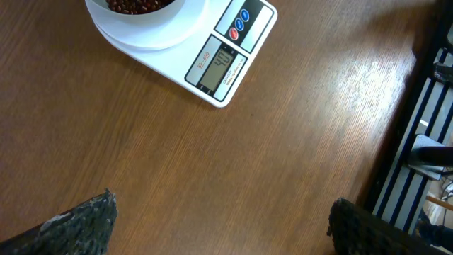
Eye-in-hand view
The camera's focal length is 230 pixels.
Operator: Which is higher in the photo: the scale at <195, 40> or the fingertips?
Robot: The scale at <195, 40>
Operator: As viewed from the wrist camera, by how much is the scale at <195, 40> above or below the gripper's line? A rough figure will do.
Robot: Up by 5 centimetres
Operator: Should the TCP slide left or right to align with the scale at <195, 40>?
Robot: Left
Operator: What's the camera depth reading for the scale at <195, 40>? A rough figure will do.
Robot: 28 centimetres
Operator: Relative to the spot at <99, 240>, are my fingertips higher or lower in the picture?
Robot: Higher
